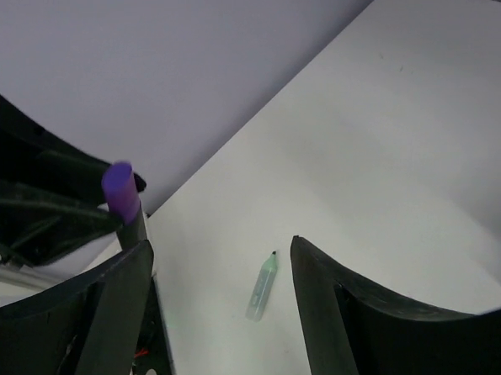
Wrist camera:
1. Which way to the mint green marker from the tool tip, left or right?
right
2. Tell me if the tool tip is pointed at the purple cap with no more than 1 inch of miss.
no
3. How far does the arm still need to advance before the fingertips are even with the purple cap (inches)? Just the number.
1.9
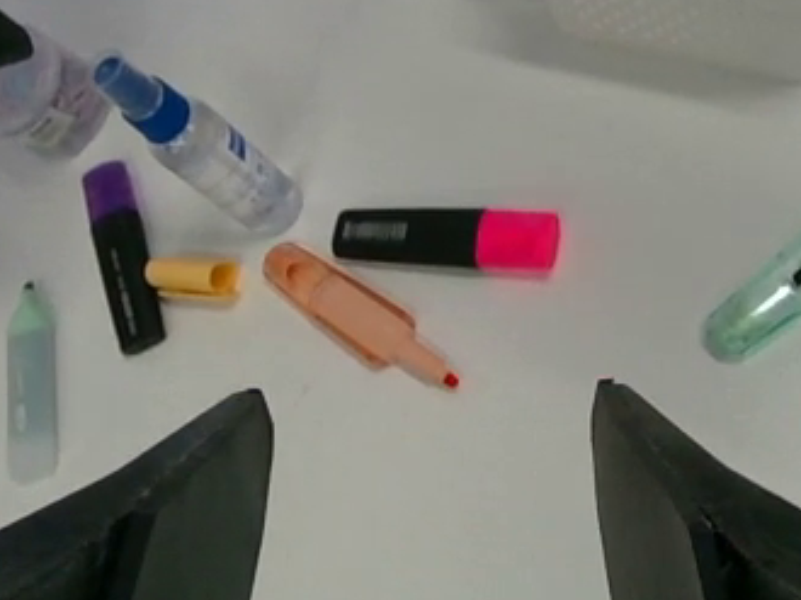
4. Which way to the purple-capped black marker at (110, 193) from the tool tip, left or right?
left
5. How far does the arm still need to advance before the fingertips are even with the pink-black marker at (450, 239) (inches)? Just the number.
7.9
